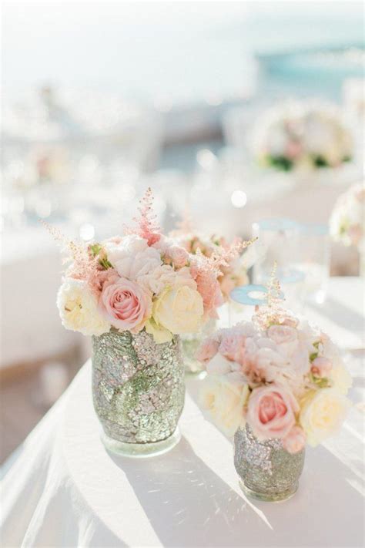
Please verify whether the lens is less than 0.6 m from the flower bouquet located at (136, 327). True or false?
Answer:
false
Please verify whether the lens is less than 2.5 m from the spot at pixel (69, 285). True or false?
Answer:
true
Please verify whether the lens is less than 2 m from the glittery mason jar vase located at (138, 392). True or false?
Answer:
true
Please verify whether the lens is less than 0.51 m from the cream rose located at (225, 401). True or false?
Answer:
false
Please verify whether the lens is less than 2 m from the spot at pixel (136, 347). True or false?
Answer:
true
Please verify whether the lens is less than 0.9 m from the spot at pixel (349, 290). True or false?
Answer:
false
